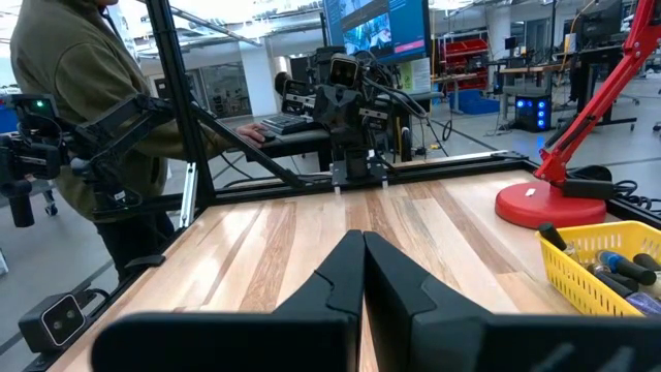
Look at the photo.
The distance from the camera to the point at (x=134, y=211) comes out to 0.790 m.
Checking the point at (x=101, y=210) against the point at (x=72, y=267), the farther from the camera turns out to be the point at (x=72, y=267).
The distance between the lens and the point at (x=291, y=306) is 0.061 m.
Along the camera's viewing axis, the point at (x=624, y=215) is 0.482 m out.
